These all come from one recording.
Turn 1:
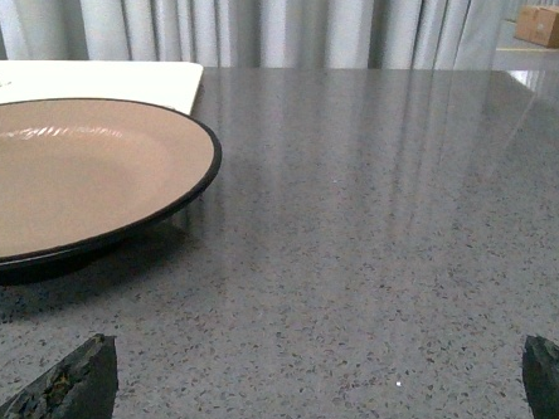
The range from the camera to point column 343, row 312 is 24.3 centimetres.
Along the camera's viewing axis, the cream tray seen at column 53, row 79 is 61.5 centimetres out.
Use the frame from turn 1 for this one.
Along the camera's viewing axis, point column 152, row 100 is 53.9 centimetres out.
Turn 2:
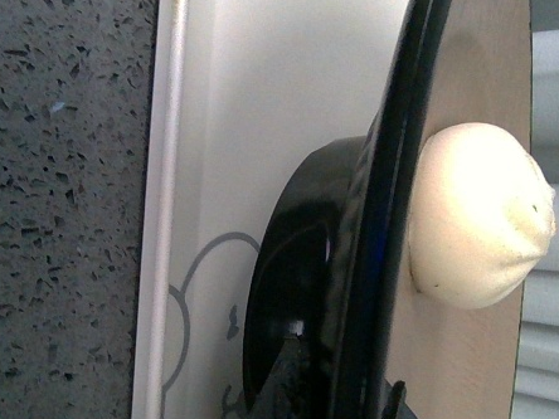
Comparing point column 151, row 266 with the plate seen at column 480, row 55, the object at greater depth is the plate seen at column 480, row 55.
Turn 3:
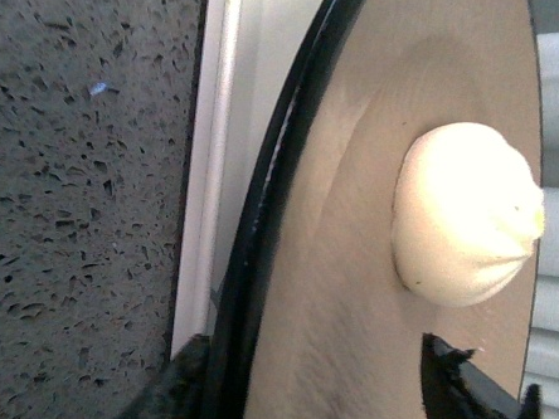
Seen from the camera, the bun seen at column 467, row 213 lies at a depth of 13.8 centimetres.
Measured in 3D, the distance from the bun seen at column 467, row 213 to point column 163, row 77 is 8.7 centimetres.
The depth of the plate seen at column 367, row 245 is 13.8 centimetres.
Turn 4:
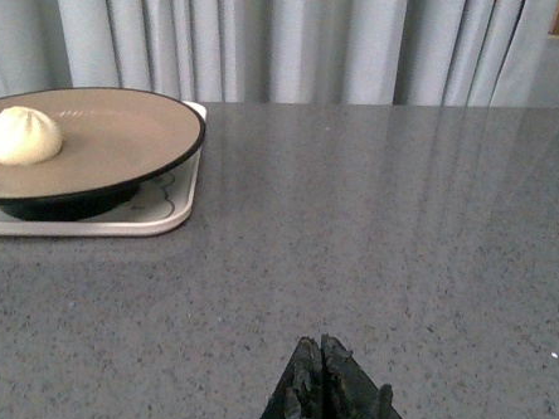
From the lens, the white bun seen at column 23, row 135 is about 38.6 centimetres away.
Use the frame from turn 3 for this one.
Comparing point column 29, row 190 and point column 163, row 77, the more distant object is point column 163, row 77.
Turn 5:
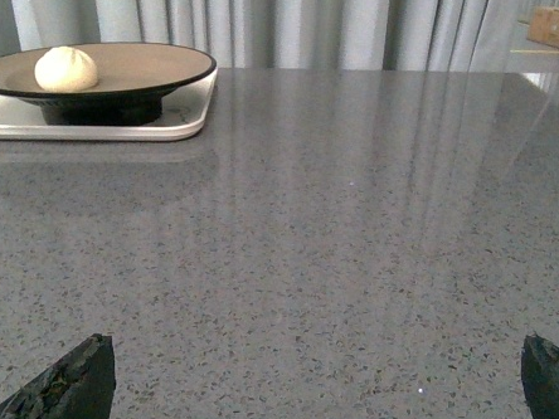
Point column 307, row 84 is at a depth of 64.3 centimetres.
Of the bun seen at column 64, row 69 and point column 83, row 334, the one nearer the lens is point column 83, row 334.
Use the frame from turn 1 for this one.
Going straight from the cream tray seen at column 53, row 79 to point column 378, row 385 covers 57.1 centimetres.
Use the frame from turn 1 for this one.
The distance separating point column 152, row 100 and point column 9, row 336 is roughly 36.4 centimetres.
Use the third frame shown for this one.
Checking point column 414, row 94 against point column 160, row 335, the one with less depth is point column 160, row 335.
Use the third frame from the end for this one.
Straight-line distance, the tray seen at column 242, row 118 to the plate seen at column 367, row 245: 4.8 centimetres.
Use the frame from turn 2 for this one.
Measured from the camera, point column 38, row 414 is 10.4 centimetres away.
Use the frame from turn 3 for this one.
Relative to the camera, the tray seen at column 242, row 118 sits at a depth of 12.2 centimetres.
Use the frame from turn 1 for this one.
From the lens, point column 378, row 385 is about 20.1 centimetres away.
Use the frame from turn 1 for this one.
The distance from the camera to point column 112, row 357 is 9.7 centimetres.
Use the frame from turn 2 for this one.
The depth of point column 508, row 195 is 13.4 centimetres.
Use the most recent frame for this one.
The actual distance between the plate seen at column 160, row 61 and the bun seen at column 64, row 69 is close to 12.2 centimetres.
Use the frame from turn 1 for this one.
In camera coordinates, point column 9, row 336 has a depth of 21.9 centimetres.
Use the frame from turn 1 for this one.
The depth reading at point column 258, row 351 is 21.6 centimetres.
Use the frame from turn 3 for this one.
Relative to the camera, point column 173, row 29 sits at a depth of 11.2 centimetres.
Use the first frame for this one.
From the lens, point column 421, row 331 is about 23.2 centimetres away.
